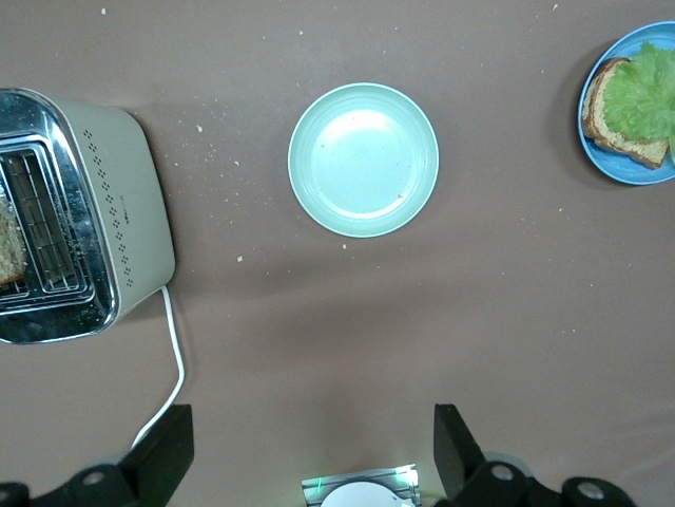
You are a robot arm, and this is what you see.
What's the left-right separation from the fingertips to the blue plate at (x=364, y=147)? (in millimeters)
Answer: 41 millimeters right.
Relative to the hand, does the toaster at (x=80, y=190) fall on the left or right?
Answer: Left.
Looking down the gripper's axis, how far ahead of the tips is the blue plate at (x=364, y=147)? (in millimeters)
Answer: 401 millimeters.
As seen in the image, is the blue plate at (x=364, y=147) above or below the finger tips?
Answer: Above.
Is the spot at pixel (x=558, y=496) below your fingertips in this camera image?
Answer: Yes.
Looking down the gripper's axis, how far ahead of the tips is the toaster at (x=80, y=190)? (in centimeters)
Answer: 23.2 centimeters.
